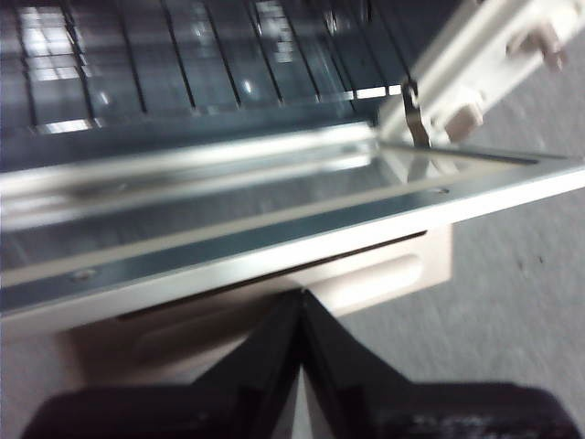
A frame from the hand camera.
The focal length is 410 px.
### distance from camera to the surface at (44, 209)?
0.203 metres.

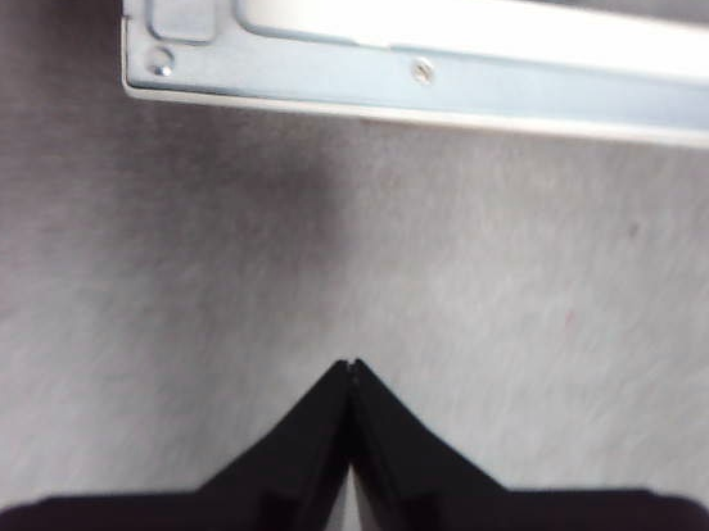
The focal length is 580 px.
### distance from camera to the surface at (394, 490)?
0.079 metres.

